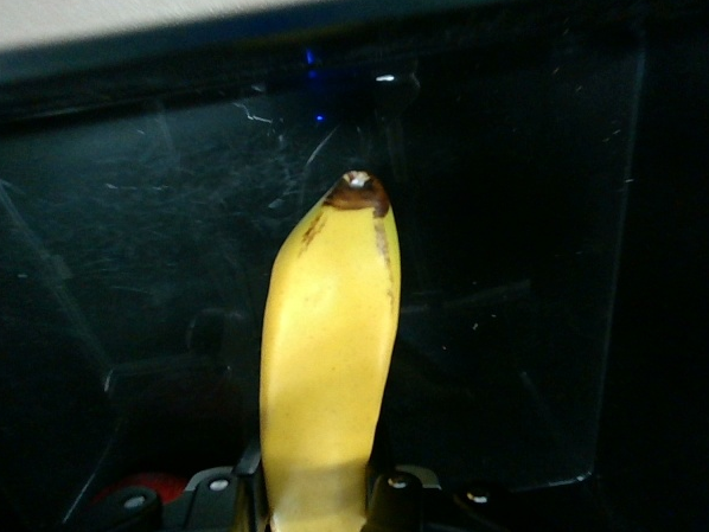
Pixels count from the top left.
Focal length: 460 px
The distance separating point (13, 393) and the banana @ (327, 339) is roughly 17.4 centimetres.
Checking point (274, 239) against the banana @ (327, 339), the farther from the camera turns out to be point (274, 239).
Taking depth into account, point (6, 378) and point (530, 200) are 23.3 centimetres apart.
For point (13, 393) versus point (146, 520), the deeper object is point (13, 393).
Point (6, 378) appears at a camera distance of 19.8 centimetres.
